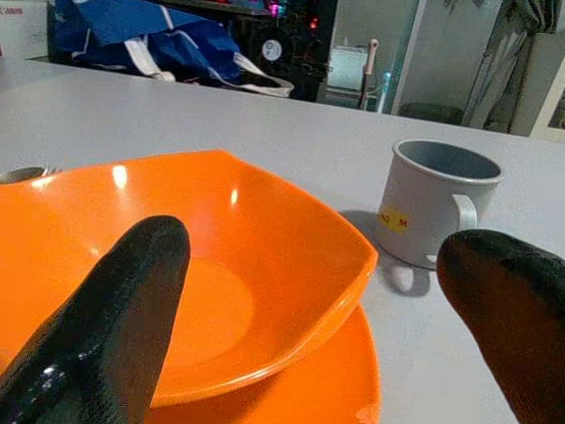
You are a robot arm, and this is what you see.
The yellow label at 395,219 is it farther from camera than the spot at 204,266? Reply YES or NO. YES
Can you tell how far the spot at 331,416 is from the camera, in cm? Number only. 17.2
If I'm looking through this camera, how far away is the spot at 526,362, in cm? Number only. 7.2
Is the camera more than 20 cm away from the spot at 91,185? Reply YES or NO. YES
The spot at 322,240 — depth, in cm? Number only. 22.8
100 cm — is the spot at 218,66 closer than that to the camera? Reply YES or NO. YES
